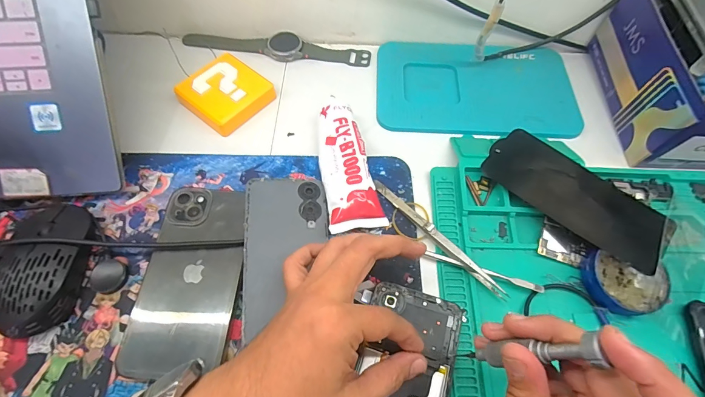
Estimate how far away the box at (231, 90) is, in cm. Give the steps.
Opposite edges: (195, 115), (253, 69)
Physical size ≈ 8.2 cm
Size in pixels = √((253 − 195)² + (115 − 69)²) = 74 px
Focal length ≈ 360 px
Depth = focal length × physical size ÷ size in pixels = 360 × 8.2 ÷ 74 = 39.9 cm
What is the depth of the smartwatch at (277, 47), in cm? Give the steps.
Opposite edges: (181, 40), (370, 52)
Physical size ≈ 23.4 cm
Size in pixels = √((370 − 181)² + (52 − 40)²) = 189 px
Depth = focal length × physical size ÷ size in pixels = 360 × 23.4 ÷ 189 = 44.6 cm
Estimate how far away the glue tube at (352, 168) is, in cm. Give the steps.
Opposite edges: (339, 102), (358, 229)
Physical size ≈ 12.5 cm
Size in pixels = √((358 − 339)² + (229 − 102)²) = 128 px
Depth = focal length × physical size ÷ size in pixels = 360 × 12.5 ÷ 128 = 35.2 cm
